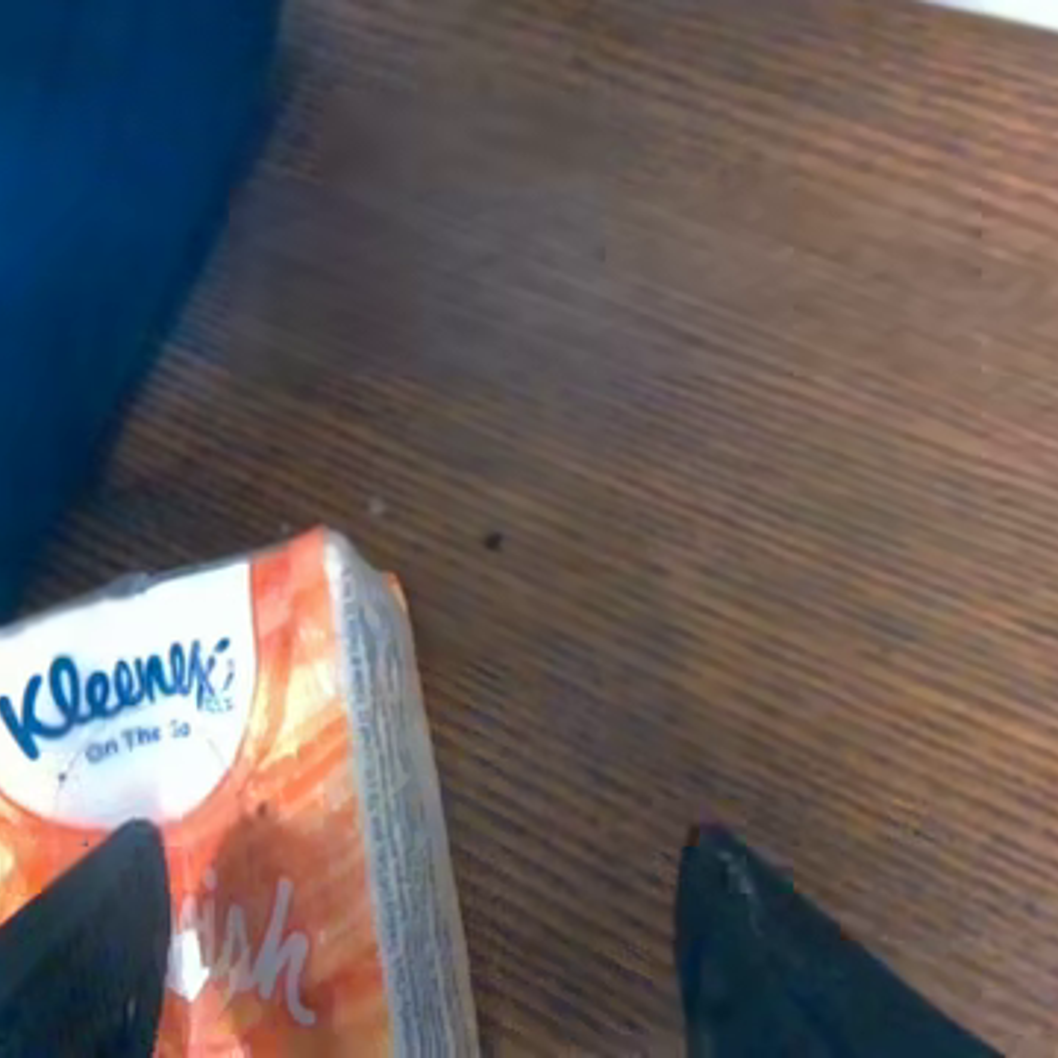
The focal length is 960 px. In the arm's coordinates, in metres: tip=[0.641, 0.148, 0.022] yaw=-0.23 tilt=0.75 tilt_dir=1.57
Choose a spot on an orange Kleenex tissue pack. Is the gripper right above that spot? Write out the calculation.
Orange Kleenex tissue pack: pixel (213, 750)
Going straight down, the gripper lands at: (407, 875)
Offset right in the image ≈ -0.019 m
Offset up in the image ≈ 0.012 m
Image right, in the arm's axes = (cos(yaw), sin(yaw)) = (cos(-0.23), sin(-0.23)) = (0.974, -0.228)
Image up, in the arm's axes = (-sin(yaw), cos(yaw)) = (0.228, 0.974)
Move = offset right * image right + offset up * image up = -0.019 * (0.974, -0.228) + 0.012 * (0.228, 0.974) = (-0.016, 0.016) m
Target = tip + move = (0.641, 0.148) + (-0.016, 0.016) = (0.625, 0.164) m
Length of the move = sqrt((-0.016)^2 + 0.016^2) = 0.023 m
Lined up (within 0.02 m)? 0.023 >= 0.02, so no
